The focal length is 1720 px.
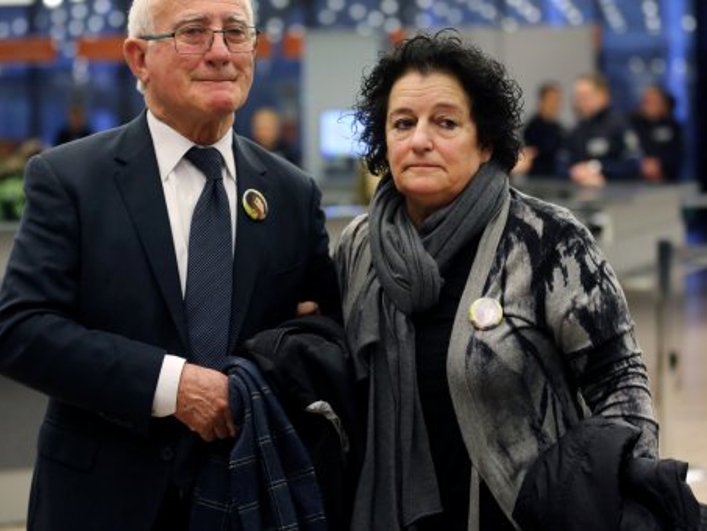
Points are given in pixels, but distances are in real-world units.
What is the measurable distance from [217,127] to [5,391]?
3.71m

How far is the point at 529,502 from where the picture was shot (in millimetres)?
2771

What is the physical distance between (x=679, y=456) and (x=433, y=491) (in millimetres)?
5166

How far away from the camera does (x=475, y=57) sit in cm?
295

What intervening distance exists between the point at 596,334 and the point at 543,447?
0.20 metres

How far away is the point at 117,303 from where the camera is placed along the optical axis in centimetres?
285

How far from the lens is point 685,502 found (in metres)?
2.75

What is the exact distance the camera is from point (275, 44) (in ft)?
78.1

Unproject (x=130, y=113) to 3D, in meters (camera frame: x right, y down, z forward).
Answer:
(-3.02, -2.06, 23.28)

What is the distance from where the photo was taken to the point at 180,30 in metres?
2.90

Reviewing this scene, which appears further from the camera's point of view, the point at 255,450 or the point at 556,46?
the point at 556,46

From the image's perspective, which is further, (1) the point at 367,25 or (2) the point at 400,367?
(1) the point at 367,25

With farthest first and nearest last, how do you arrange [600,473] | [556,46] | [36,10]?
[36,10] > [556,46] > [600,473]

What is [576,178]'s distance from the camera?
11.3m

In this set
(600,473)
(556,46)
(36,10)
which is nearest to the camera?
(600,473)

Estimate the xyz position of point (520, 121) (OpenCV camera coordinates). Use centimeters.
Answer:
(30, -26, 304)

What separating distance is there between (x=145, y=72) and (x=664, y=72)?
71.8 feet

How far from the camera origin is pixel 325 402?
2.84 m

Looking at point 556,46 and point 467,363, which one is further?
point 556,46

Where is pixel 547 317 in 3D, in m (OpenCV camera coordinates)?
(0.32, 0.09, 2.84)

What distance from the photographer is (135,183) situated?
9.61ft

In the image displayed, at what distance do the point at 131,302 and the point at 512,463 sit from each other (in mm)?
683

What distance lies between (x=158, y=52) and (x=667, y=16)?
73.1 feet
